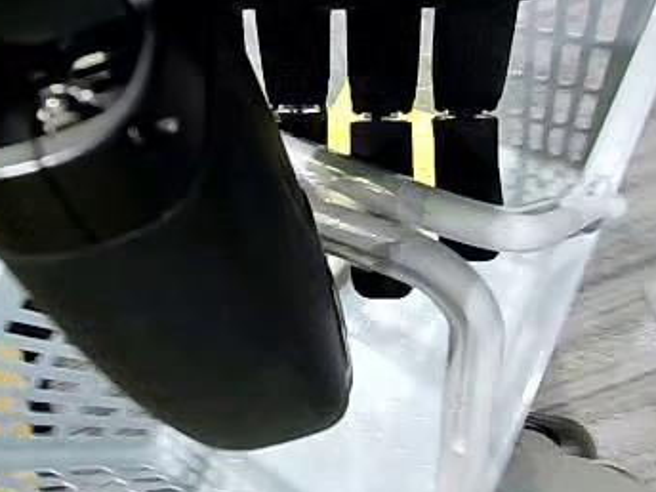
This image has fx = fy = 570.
- Looking at this photo, is the spot at pixel (x=382, y=100) or the spot at pixel (x=159, y=353) farther from where the picture was taken? Reply in plain English.
- The spot at pixel (x=382, y=100).
- Give me the range from the camera to the spot at pixel (x=615, y=290). Measure in mm. Reply in plain English.
- Close to 590 millimeters.
- Does the camera see the spot at pixel (x=561, y=382) from a shorter distance than the spot at pixel (x=86, y=306)?
- No
- What's the distance from my viewpoint to the spot at pixel (x=88, y=224) in mm? Reply in plain English.
- Estimated at 56 millimeters.
